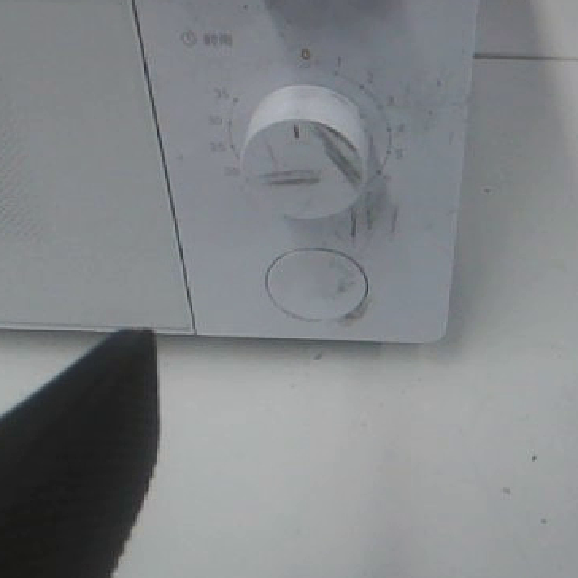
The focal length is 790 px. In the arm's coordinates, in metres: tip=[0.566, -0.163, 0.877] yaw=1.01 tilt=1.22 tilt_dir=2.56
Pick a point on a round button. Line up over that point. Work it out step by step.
Round button: pixel (318, 285)
Spot straight below the gripper: below the picture
Gap right in the picture: about -0.014 m
Gap up in the picture: about 0.114 m
Picture right, in the arm's axes = (cos(yaw), sin(yaw)) = (cos(1.01), sin(1.01)) = (0.532, 0.847)
Picture up, in the arm's axes = (-sin(yaw), cos(yaw)) = (-0.847, 0.532)
Move = gap right * picture right + gap up * picture up = -0.014 * (0.532, 0.847) + 0.114 * (-0.847, 0.532) = (-0.104, 0.049) m
New position = tip + move = (0.566, -0.163) + (-0.104, 0.049) = (0.462, -0.114) m
Distance to move = sqrt((-0.104)^2 + 0.049^2) = 0.115 m
Lined up already (within 0.02 m)? 0.115 >= 0.02, so no
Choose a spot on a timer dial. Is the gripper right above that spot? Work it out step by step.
Timer dial: pixel (305, 150)
Spot straight below the gripper: below the picture
Gap right in the picture: about -0.018 m
Gap up in the picture: about 0.102 m
Picture right, in the arm's axes = (cos(yaw), sin(yaw)) = (cos(1.01), sin(1.01)) = (0.532, 0.847)
Picture up, in the arm's axes = (-sin(yaw), cos(yaw)) = (-0.847, 0.532)
Move = gap right * picture right + gap up * picture up = -0.018 * (0.532, 0.847) + 0.102 * (-0.847, 0.532) = (-0.096, 0.039) m
New position = tip + move = (0.566, -0.163) + (-0.096, 0.039) = (0.470, -0.124) m
Distance to move = sqrt((-0.096)^2 + 0.039^2) = 0.104 m
Lined up (within 0.02 m)? 0.104 >= 0.02, so no
